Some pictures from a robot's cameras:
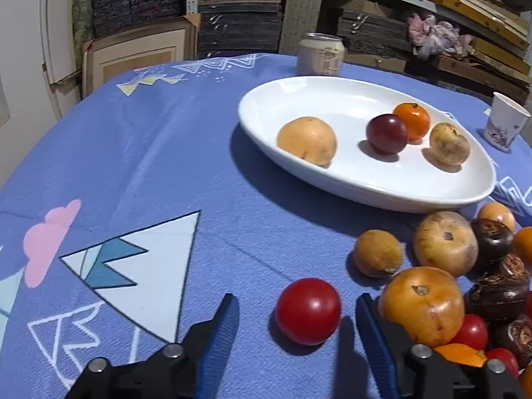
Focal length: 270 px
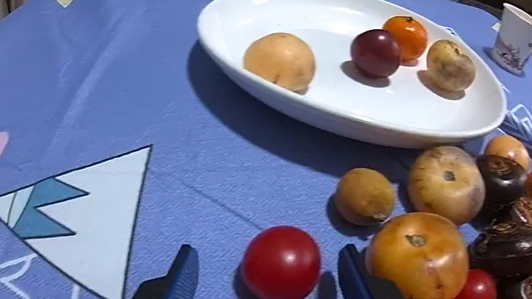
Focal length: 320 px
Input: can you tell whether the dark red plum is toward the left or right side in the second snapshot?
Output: right
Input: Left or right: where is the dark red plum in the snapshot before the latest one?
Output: right
